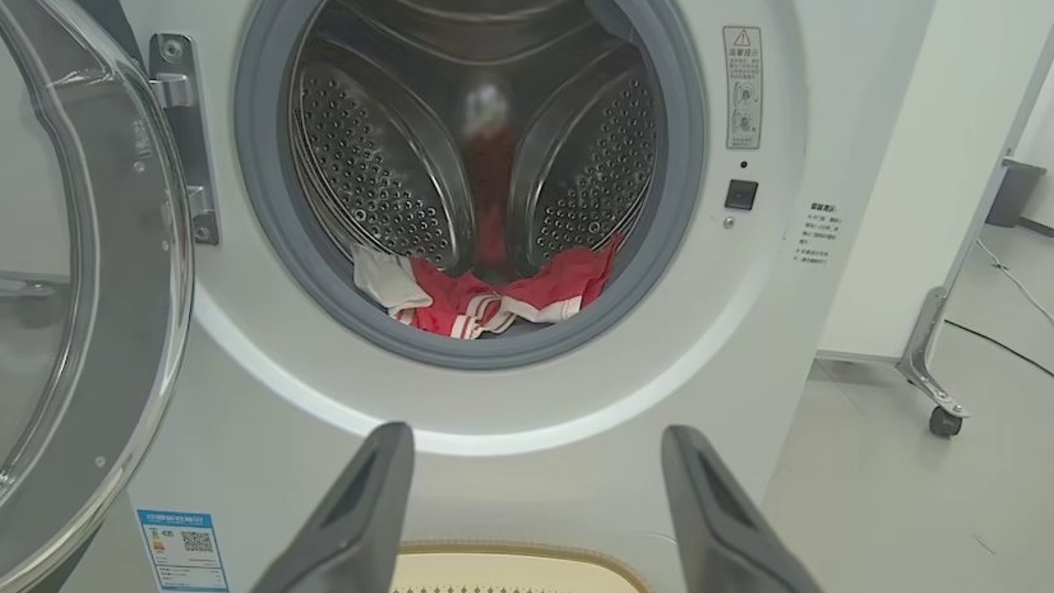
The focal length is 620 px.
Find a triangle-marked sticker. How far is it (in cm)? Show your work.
Location: (743, 86)
Endpoints: (741, 25), (746, 149)
Size in the image = sqrt((746 - 741)^2 + (149 - 25)^2) = 124 px
Actual size: about 7.9 cm
Depth = focal length * actual size / size in the image = 620 * 7.9 / 124 = 39.5 cm
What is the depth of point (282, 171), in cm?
44.2
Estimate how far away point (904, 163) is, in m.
1.063
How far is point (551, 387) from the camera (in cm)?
53.4
